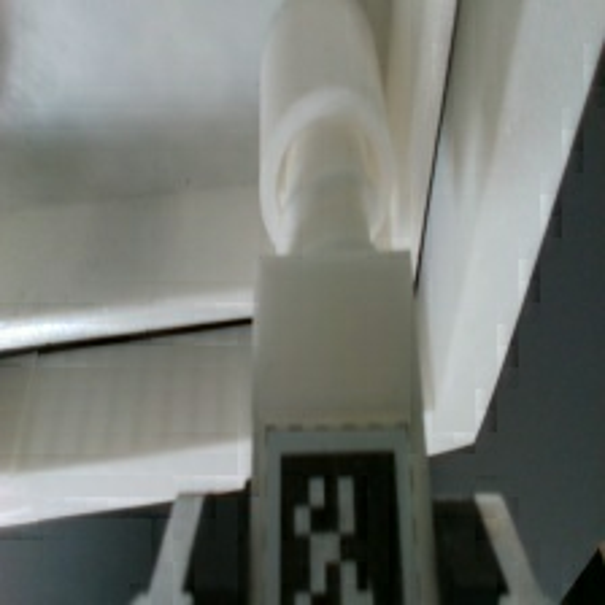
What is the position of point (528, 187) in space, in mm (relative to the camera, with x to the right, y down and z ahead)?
(56, -16, 109)

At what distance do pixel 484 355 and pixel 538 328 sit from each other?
6.4 cm

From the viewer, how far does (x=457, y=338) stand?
0.137 meters

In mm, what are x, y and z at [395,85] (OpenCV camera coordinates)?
(26, -36, 127)

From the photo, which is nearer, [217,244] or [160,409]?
[217,244]

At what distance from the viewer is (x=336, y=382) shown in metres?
0.075

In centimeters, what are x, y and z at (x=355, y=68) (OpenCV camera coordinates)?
(1.1, -2.9, 9.5)

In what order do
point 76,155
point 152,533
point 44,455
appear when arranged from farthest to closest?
point 152,533, point 44,455, point 76,155

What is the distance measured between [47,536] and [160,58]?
0.194 meters

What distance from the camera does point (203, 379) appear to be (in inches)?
6.43

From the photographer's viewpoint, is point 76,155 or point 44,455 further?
point 44,455

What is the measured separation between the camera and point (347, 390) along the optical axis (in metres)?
0.074

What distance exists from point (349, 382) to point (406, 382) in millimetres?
10

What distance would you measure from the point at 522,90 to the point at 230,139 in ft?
0.261

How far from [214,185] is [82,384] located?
74 mm

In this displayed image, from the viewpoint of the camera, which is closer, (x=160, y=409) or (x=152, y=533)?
(x=160, y=409)

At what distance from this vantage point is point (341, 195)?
0.087m

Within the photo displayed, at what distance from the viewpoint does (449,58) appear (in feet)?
0.402

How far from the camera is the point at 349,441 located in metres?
0.073

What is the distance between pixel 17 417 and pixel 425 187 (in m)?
0.156

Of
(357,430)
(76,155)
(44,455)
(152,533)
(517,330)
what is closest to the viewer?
(357,430)

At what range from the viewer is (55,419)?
160 mm

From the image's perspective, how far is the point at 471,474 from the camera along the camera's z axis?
0.247 m
